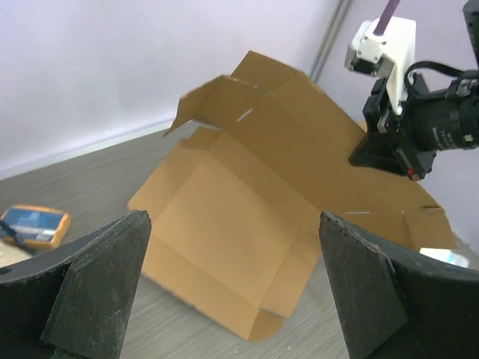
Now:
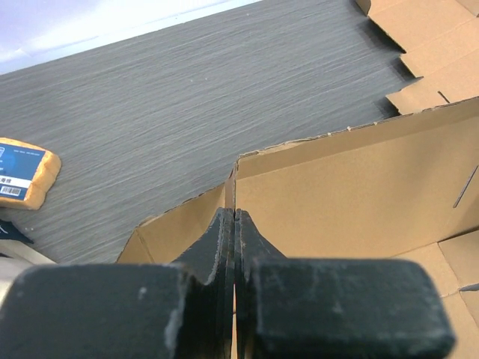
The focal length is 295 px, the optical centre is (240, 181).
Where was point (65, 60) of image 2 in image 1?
[73, 160]
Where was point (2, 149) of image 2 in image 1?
[38, 213]
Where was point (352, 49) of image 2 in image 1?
hidden
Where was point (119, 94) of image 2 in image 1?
[107, 179]
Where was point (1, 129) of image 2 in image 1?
[33, 203]
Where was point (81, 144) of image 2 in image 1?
[84, 209]
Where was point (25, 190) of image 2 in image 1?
[52, 236]
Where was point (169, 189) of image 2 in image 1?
hidden
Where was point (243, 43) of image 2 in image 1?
hidden
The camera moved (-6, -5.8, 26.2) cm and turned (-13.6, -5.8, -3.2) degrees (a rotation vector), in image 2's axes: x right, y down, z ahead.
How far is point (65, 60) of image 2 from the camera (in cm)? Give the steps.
Same point in image 1: (73, 160)
Lens distortion: small
Corrected for the turn = (73, 160) rotated by (13.6, 5.8, 3.2) degrees = (107, 81)
Disparity in x = 107 - 65 = 42 px
Pixels from centre = 107 - 240 = -133 px
Depth = (focal length * move right - pixels from centre * move ahead) / disparity = (295 * (-6) - (-133) * 26.2) / 42 = (-1770 - (-3484.6)) / 42 = 1714.6 / 42 = 40.8 cm
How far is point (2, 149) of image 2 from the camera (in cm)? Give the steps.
Same point in image 1: (38, 213)
Lens distortion: small
Corrected for the turn = (38, 213) rotated by (13.6, 5.8, 3.2) degrees = (79, 133)
Disparity in x = 79 - 2 = 77 px
Pixels from centre = 79 - 240 = -161 px
Depth = (focal length * move right - pixels from centre * move ahead) / disparity = (295 * (-6) - (-161) * 26.2) / 77 = (-1770 - (-4218.2)) / 77 = 2448.2 / 77 = 31.8 cm
